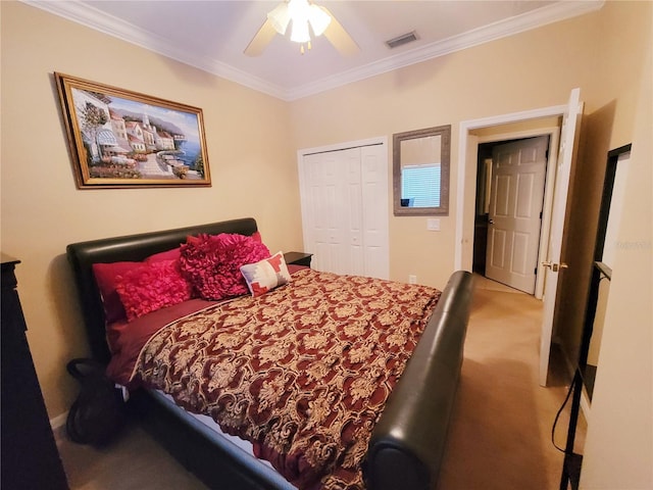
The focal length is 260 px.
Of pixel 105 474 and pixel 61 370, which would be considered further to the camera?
pixel 61 370

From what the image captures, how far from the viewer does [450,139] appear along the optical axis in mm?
2629

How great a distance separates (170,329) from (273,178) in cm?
228

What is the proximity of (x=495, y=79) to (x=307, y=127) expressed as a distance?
6.83 ft

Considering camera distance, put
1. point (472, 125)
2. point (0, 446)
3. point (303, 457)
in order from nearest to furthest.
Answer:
point (303, 457)
point (0, 446)
point (472, 125)

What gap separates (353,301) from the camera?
5.88 feet

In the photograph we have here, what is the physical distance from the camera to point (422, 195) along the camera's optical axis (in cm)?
287

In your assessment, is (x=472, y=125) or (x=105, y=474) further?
(x=472, y=125)

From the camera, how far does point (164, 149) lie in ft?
7.50

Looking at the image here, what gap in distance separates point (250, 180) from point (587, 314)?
298 cm

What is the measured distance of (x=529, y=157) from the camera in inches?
136

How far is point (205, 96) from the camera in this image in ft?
8.48

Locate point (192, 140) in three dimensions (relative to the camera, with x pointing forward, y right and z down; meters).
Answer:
(2.47, -1.26, -0.98)

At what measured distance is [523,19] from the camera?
84.5 inches

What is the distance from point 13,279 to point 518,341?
11.6ft

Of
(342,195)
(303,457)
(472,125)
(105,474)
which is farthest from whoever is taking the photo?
(342,195)

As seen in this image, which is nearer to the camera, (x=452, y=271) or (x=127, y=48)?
(x=127, y=48)

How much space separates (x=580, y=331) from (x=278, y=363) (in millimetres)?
2295

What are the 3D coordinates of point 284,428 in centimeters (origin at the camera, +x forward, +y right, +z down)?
(91, -15, 63)

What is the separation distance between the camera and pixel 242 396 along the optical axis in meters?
1.06

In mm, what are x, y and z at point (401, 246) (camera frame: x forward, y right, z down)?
(3104, 888, 18)

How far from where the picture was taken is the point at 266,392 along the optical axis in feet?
3.36

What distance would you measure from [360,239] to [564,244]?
6.39 feet
